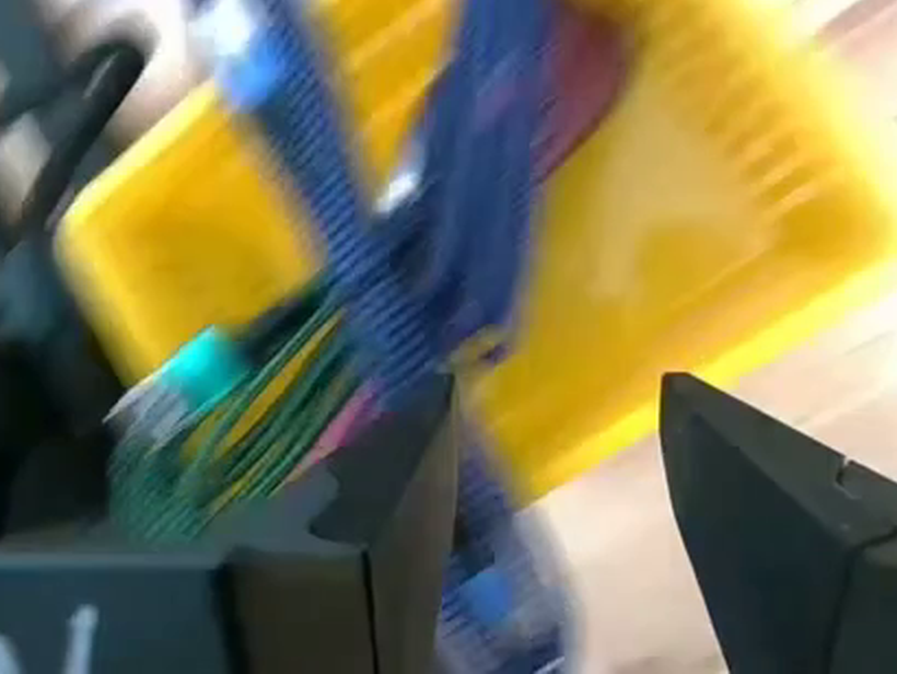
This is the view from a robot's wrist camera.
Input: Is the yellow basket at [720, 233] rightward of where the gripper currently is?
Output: Yes.
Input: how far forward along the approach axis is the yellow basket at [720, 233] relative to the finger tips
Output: Approx. 0.089 m.
